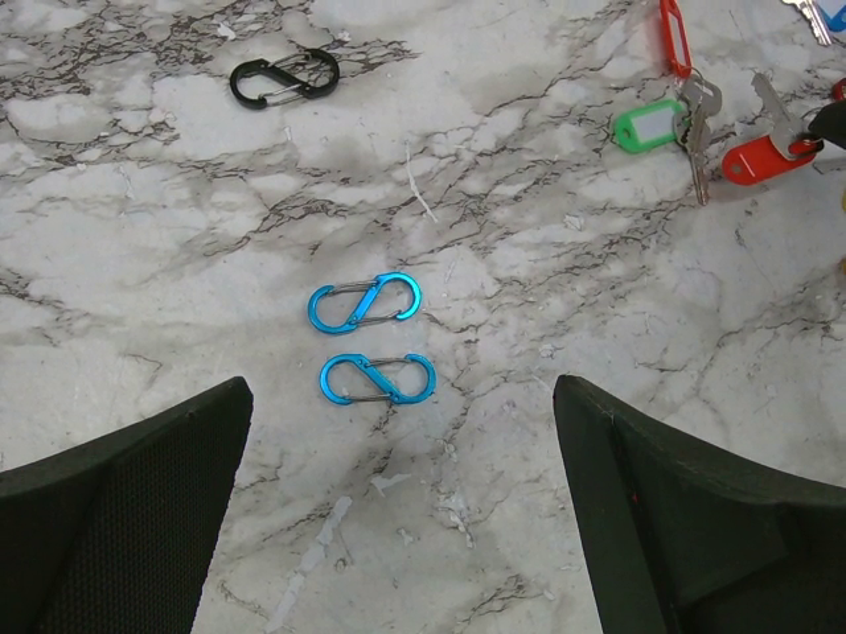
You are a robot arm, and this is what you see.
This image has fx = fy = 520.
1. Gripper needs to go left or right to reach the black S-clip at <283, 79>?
left
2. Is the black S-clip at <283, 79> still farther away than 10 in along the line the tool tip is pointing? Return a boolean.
false
